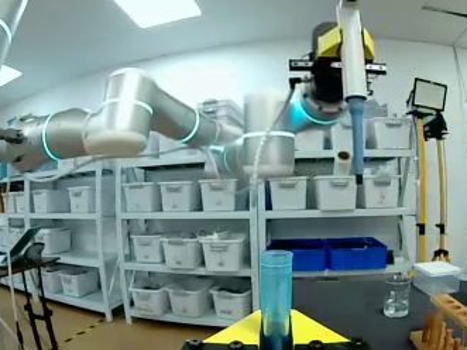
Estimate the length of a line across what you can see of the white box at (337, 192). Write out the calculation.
Actual size ≈ 28.0 cm
Opposite edges: (315, 192), (356, 192)
Size in the image = 356 − 315 = 41 px
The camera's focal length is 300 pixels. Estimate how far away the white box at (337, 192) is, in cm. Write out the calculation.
Distance = focal length × actual size / size in the image = 300 × 28.0 / 41 = 204.9 cm
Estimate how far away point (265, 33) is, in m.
2.51
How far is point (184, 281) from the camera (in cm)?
241.3
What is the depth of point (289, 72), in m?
2.61
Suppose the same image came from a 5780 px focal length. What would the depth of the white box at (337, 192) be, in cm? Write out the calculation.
Distance = focal length × actual size / size in the image = 5780 × 28.0 / 41 = 3947.3 cm
